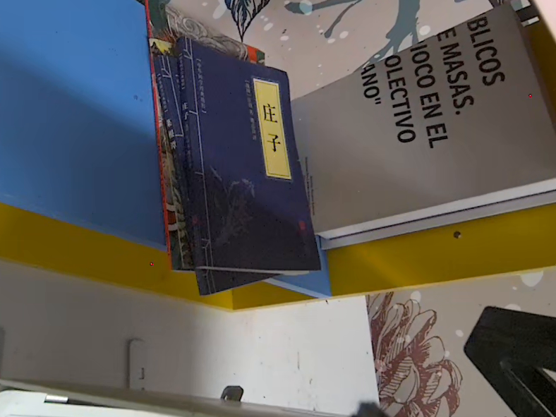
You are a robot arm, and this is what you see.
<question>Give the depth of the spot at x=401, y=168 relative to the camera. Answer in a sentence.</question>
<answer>The spot at x=401, y=168 sits 18.5 inches from the camera.</answer>
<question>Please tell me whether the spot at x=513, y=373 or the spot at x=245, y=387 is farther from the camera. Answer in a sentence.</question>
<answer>When the spot at x=513, y=373 and the spot at x=245, y=387 are compared by camera distance, the farther is the spot at x=245, y=387.</answer>
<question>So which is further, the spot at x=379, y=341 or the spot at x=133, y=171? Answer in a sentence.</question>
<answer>Given the spot at x=379, y=341 and the spot at x=133, y=171, the farther one from the lens is the spot at x=379, y=341.</answer>
